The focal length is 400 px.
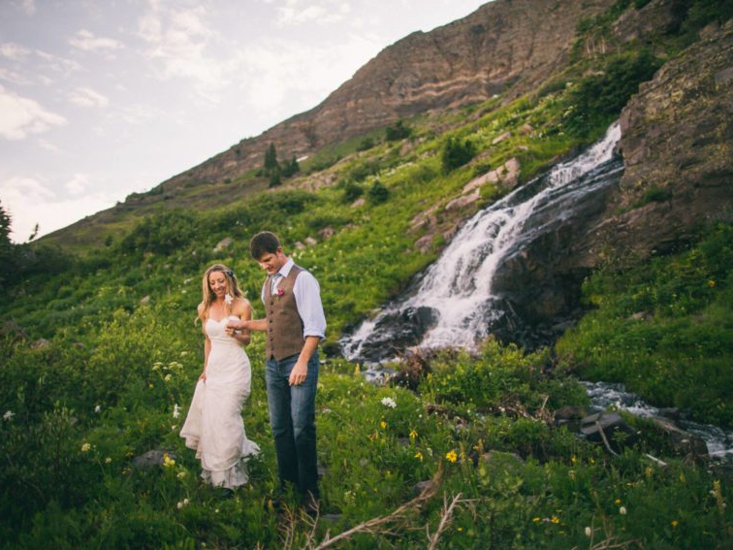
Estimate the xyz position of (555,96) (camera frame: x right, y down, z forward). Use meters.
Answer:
(14.13, -13.37, 29.95)

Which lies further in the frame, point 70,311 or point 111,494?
point 70,311

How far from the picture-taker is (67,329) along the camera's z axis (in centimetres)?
1456

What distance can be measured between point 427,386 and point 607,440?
3237mm

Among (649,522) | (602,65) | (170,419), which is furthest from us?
(602,65)

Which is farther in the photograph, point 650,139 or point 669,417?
point 650,139

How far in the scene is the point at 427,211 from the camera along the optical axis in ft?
73.5

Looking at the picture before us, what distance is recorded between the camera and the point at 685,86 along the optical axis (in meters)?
14.3

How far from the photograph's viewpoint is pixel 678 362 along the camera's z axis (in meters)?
8.05

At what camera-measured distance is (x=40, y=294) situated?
20323 mm

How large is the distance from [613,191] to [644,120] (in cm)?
368

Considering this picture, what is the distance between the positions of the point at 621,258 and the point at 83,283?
23.6 m

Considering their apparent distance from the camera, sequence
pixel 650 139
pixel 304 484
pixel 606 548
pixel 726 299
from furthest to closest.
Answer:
pixel 650 139, pixel 726 299, pixel 304 484, pixel 606 548

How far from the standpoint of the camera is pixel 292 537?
3.38 meters

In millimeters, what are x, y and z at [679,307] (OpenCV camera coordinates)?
(7370, 773, 9395)

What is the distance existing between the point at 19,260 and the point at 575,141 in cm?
3085

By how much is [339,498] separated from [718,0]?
88.6ft

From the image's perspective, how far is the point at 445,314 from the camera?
13.7 metres

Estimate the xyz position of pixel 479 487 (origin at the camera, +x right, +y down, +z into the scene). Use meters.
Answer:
(1.10, 2.07, 3.91)

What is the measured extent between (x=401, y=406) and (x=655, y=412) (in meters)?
4.81

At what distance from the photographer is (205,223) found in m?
25.4

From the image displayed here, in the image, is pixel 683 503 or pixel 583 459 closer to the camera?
pixel 683 503

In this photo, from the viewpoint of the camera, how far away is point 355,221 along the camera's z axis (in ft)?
81.4
